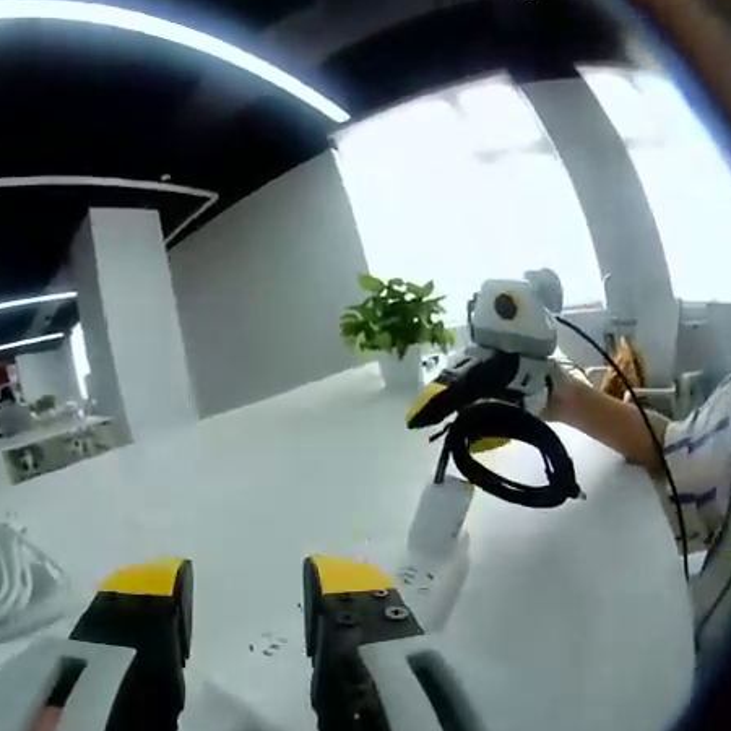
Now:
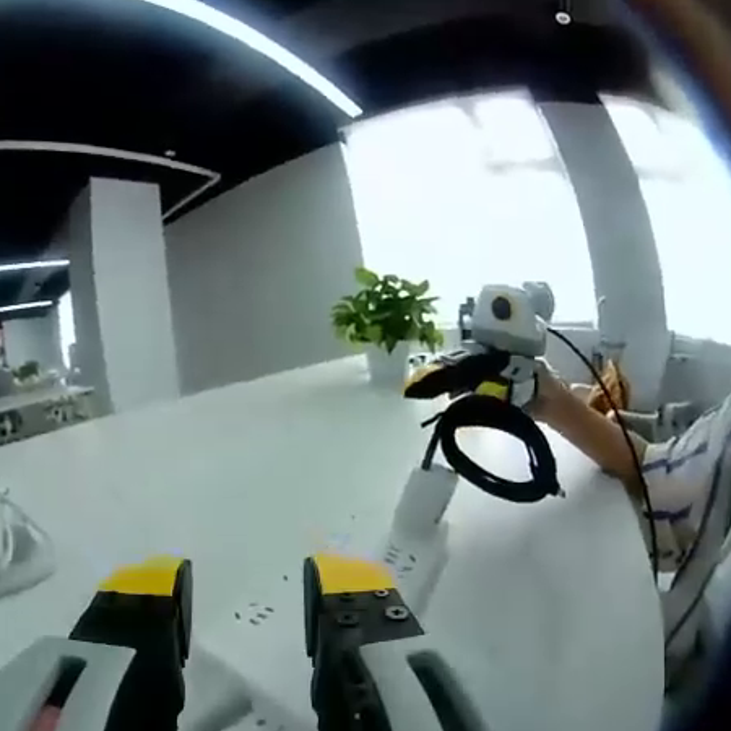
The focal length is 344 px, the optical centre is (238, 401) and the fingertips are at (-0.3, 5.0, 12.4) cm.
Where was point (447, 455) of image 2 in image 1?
[460, 466]
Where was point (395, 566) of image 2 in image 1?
[412, 586]
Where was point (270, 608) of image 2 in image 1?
[283, 639]
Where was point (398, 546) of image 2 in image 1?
[415, 566]
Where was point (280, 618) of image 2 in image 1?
[291, 647]
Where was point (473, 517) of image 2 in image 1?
[492, 527]
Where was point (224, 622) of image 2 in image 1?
[239, 655]
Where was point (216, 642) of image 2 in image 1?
[230, 675]
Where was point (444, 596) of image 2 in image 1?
[463, 614]
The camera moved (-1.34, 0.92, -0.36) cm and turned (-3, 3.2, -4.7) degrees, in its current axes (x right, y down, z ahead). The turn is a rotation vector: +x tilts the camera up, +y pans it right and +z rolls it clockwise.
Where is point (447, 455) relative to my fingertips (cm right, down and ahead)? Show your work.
Match in image 1: (460, 466)
Lens distortion: too large to triangulate
Depth by eye ≈ 21.1 cm
Right of the camera ≈ 15.0 cm
Down from the camera ≈ 3.9 cm
Offset = (right, down, depth) − fingertips = (15.0, 3.9, 21.1) − (-0.3, 5.0, 12.4) = (15.3, -1.1, 8.7) cm
Between the fingers? no
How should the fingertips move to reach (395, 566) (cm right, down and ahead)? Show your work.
Match in image 1: (412, 586)
Lens distortion: too large to triangulate
Depth by eye ≈ 19.4 cm
Right of the camera ≈ 10.5 cm
Down from the camera ≈ 11.1 cm
Offset = (right, down, depth) − fingertips = (10.5, 11.1, 19.4) − (-0.3, 5.0, 12.4) = (10.8, 6.1, 7.0) cm
Between the fingers? no
